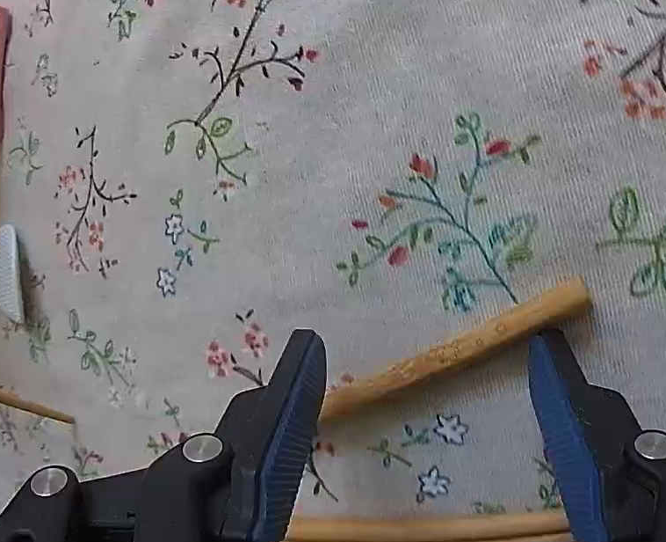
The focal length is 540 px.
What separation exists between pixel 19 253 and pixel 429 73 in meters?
0.202

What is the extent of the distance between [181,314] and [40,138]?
0.108 metres

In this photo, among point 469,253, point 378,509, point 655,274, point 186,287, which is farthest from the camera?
point 186,287

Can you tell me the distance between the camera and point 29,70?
0.682 ft

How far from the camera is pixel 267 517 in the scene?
76 millimetres

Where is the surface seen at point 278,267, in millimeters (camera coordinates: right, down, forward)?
(-15, -1, 152)

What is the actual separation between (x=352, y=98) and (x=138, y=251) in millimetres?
94

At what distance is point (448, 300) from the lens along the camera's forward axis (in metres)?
0.130

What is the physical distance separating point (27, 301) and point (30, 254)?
2.3 cm

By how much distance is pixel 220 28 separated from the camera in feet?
0.500

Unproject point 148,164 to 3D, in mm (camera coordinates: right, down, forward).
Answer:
(-63, -34, 173)

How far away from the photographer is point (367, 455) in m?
0.147

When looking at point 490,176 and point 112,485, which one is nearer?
point 112,485

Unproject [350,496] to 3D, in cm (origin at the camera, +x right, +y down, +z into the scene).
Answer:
(0.3, 6.8, 15.3)

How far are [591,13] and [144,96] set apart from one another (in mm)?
142

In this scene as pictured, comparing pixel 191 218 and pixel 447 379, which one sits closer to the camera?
pixel 447 379

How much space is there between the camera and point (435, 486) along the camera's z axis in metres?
0.139

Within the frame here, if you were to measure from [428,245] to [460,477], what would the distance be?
6.3 centimetres

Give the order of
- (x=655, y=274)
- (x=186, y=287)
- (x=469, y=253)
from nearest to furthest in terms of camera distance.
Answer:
(x=655, y=274) < (x=469, y=253) < (x=186, y=287)

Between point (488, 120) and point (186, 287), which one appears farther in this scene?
point (186, 287)

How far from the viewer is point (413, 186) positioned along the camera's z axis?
130 mm

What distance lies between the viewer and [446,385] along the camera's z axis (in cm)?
13.3

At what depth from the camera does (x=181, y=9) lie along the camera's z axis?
0.159 m
